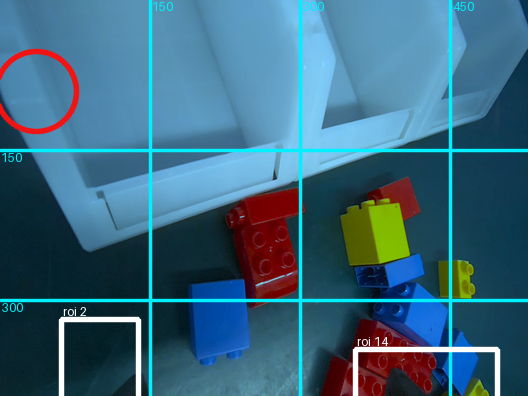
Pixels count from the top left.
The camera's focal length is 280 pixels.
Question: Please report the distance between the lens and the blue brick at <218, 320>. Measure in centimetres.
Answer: Looks like 15.7 centimetres.

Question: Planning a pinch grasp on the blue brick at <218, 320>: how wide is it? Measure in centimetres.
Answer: That'd be about 3.3 centimetres.

